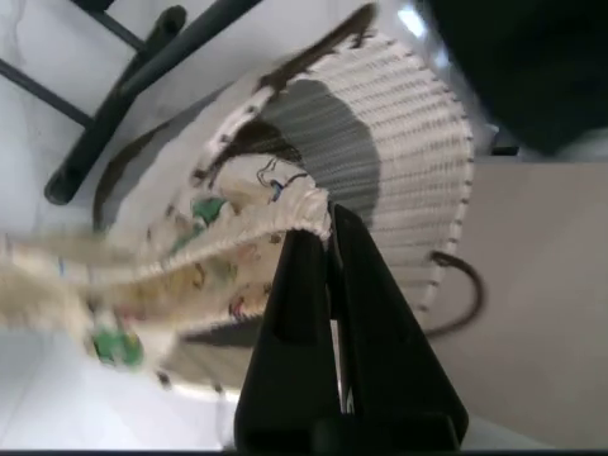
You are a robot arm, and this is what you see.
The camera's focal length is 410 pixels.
Point column 293, row 63 appears at a camera distance of 33 centimeters.
Looking at point column 525, row 386 and point column 217, row 427, what sits nearer the lens is point column 217, row 427.
Point column 247, row 25 has a depth from the camera of 85 centimeters.
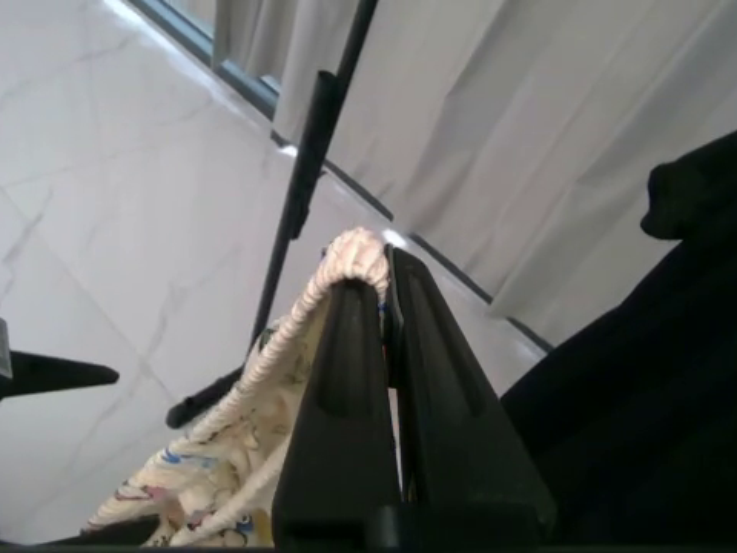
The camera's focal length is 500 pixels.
Point column 429, row 186 appears at a camera distance of 150 centimeters.
Looking at point column 251, row 51 and point column 45, row 264, what sits nearer the lens is point column 45, row 264.
Point column 301, row 280 has a depth from the camera of 138 centimeters.
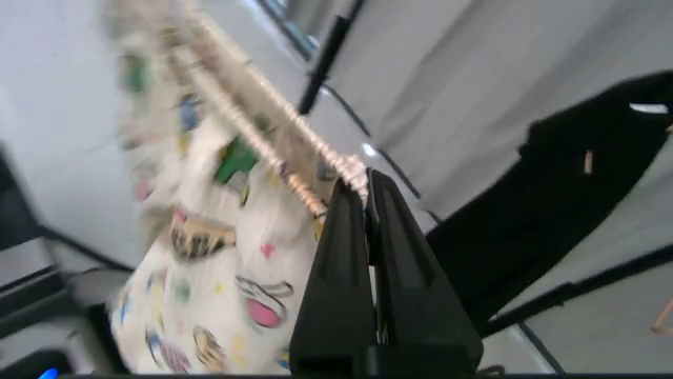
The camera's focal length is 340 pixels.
Point column 81, row 198 appears at a camera distance of 101 centimeters.
Looking at point column 430, row 163 and point column 84, row 194, what sits nearer the lens is point column 84, row 194.
Point column 83, row 187 has a depth from the camera of 103 centimeters.
